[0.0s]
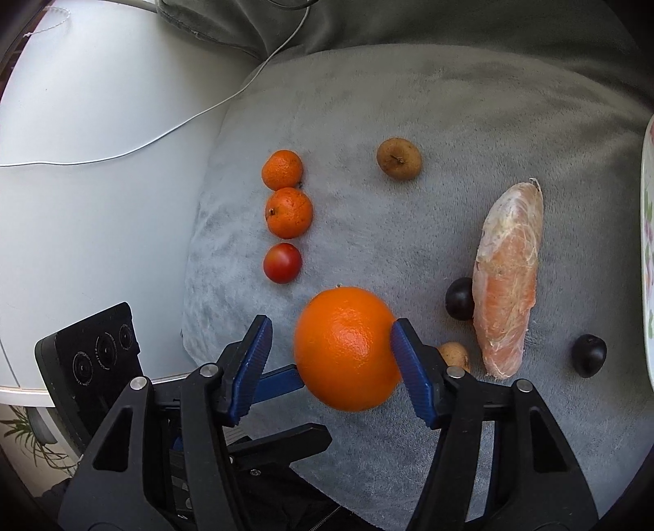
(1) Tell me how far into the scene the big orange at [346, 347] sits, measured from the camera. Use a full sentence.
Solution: In this image, the depth of the big orange at [346, 347] is roughly 11.7 cm.
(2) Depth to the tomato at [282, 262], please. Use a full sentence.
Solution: The tomato at [282, 262] appears at a camera distance of 19.6 cm.
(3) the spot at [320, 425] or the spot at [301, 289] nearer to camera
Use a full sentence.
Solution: Of the spot at [320, 425] and the spot at [301, 289], the shallower in depth is the spot at [320, 425].
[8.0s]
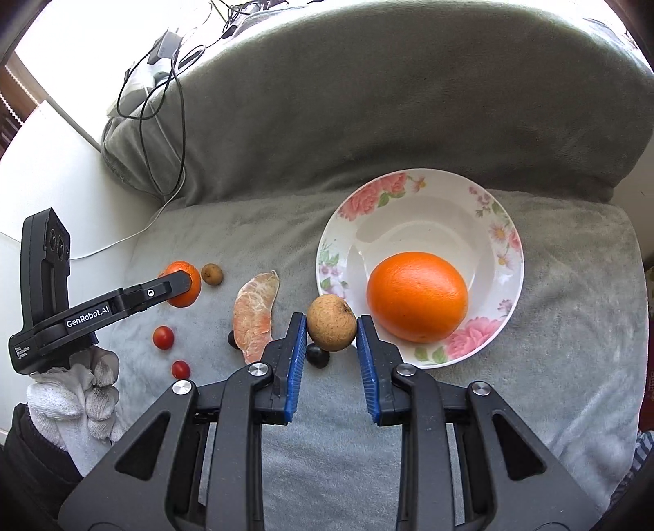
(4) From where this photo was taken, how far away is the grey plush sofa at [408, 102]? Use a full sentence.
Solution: The scene depth at the grey plush sofa at [408, 102] is 18.8 cm.
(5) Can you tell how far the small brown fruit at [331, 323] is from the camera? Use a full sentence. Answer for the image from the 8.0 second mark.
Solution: The camera is separated from the small brown fruit at [331, 323] by 11.2 cm.
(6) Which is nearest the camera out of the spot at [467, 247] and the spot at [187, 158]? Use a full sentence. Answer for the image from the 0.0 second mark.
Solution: Of the spot at [467, 247] and the spot at [187, 158], the shallower in depth is the spot at [467, 247].
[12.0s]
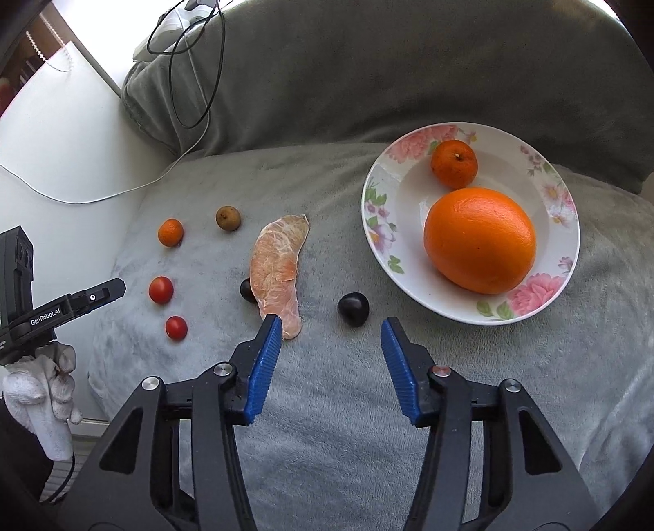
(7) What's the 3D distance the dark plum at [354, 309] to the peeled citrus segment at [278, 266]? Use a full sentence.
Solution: The Euclidean distance from the dark plum at [354, 309] to the peeled citrus segment at [278, 266] measures 6.9 cm.
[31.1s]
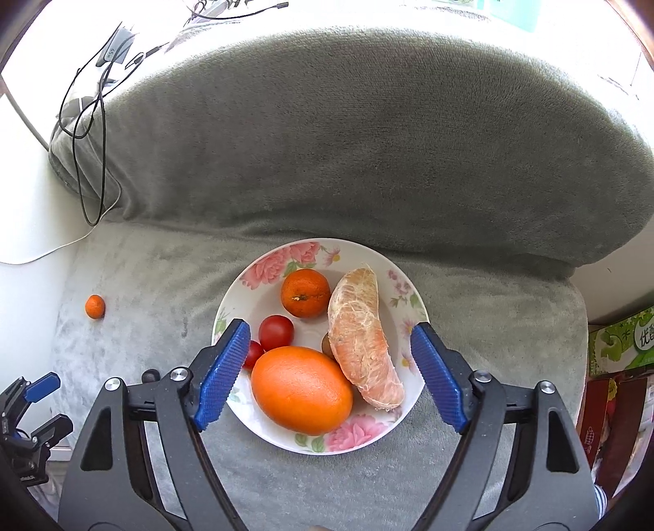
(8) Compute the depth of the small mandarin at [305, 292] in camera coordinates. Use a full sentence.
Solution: The camera sees the small mandarin at [305, 292] at a depth of 19.5 cm.
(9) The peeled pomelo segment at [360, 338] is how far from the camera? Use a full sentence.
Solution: The distance from the camera to the peeled pomelo segment at [360, 338] comes out to 15.7 cm.
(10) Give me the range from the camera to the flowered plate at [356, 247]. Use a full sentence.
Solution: The distance from the camera to the flowered plate at [356, 247] comes out to 21.2 cm.
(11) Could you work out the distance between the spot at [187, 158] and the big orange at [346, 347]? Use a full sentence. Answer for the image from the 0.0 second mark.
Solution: The 3D distance between the spot at [187, 158] and the big orange at [346, 347] comes to 34.2 cm.
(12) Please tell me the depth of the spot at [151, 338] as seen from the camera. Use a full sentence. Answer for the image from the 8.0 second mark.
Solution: Measured from the camera, the spot at [151, 338] is 30.1 cm away.
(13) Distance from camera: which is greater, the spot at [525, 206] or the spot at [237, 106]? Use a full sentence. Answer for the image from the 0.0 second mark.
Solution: Comparing the spot at [237, 106] and the spot at [525, 206], the more distant object is the spot at [237, 106].
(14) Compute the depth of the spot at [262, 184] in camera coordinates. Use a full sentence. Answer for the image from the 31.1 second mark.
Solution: The spot at [262, 184] is at a depth of 21.7 cm.
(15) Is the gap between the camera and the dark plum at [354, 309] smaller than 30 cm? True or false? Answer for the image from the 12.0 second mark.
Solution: true
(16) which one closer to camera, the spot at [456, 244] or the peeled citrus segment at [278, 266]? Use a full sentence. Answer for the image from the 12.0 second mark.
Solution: Out of the spot at [456, 244] and the peeled citrus segment at [278, 266], closest to the camera is the spot at [456, 244].
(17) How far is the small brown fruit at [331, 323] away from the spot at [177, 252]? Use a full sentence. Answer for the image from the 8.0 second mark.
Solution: The straight-line distance between the small brown fruit at [331, 323] and the spot at [177, 252] is 34.4 cm.
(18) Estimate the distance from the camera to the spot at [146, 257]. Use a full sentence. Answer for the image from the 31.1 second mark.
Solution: The distance between the lens and the spot at [146, 257] is 28.1 cm.
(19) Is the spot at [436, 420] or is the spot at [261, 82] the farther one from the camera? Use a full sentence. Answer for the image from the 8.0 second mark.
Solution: Out of the spot at [436, 420] and the spot at [261, 82], the one further from the camera is the spot at [261, 82].
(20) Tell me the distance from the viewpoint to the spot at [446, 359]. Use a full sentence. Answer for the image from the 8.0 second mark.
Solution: By my estimate, the spot at [446, 359] is 15.6 cm from the camera.
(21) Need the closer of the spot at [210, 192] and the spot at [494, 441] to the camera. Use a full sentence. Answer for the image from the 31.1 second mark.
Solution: Of the spot at [494, 441] and the spot at [210, 192], the one nearer the lens is the spot at [494, 441].
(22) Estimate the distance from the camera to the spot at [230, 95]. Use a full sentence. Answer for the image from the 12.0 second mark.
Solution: The picture puts the spot at [230, 95] at a depth of 27.0 cm.
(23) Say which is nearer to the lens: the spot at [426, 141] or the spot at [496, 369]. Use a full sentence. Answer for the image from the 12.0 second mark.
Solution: The spot at [426, 141] and the spot at [496, 369] differ in depth, and the closer of them is the spot at [496, 369].
